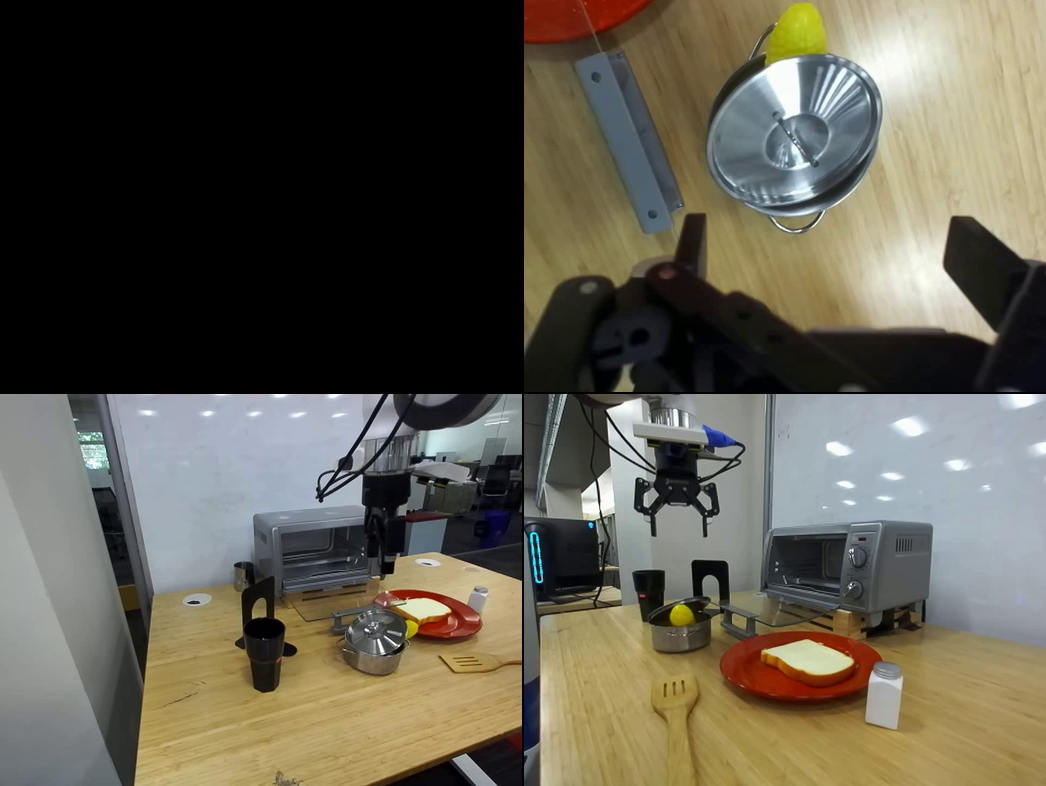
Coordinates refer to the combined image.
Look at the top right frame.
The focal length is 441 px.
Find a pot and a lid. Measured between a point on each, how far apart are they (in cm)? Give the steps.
Pot: at (799, 211), depth: about 32.5 cm
Lid: at (748, 163), depth: about 29.7 cm
Offset across the image: about 5.2 cm
Depth offset = 32.5 - 29.7 = 2.8 cm
Distance = sqrt(offset across the image^2 + depth offset^2) = sqrt(5.2^2 + 2.8^2) = 5.9 cm
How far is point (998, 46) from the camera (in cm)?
35.4
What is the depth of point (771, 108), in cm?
27.4
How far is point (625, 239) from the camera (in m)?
0.401
